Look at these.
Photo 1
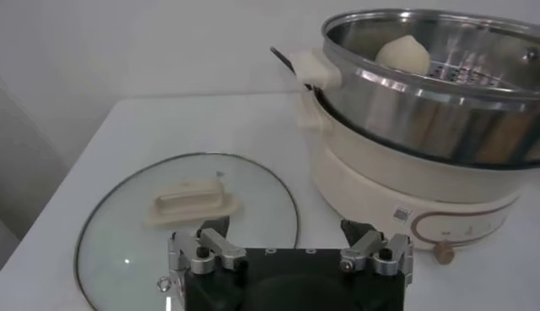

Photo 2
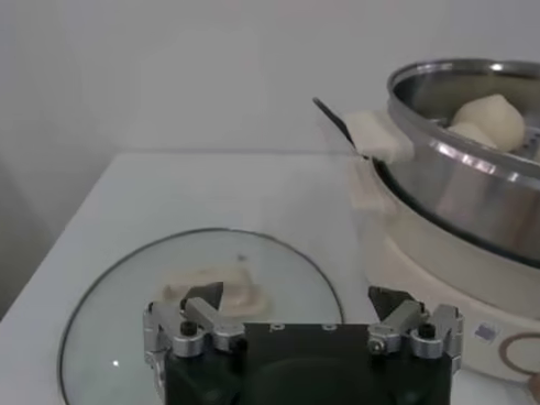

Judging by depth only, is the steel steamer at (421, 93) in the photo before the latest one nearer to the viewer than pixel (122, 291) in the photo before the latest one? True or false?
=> true
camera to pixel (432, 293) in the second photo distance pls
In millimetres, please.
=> 330 mm
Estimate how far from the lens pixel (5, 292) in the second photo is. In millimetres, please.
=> 858 mm
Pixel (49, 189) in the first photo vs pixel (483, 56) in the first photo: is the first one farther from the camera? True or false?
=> true
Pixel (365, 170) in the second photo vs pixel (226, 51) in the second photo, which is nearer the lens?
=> pixel (365, 170) in the second photo
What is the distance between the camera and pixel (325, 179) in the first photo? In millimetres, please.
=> 395 mm
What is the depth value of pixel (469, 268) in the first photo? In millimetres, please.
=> 340 mm
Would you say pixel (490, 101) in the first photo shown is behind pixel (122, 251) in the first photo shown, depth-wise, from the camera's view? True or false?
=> false
